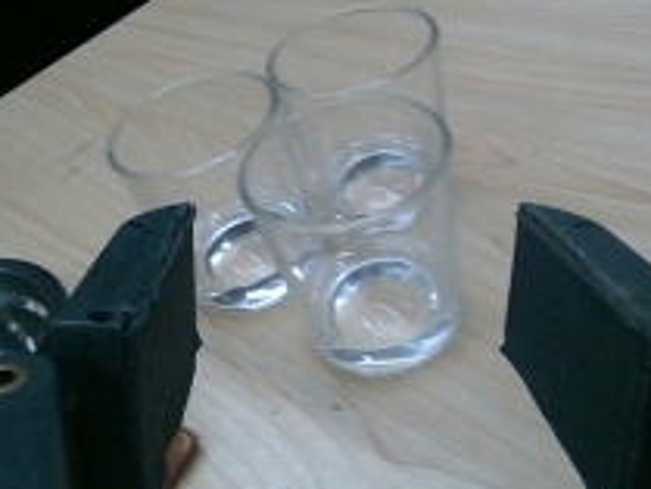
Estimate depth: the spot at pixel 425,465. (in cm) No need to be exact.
23
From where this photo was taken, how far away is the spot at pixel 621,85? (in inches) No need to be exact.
14
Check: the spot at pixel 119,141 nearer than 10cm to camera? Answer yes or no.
No.
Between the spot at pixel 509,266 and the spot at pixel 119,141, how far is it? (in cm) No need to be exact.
17
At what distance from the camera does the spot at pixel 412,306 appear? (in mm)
247
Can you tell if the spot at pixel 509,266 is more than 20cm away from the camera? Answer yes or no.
Yes.
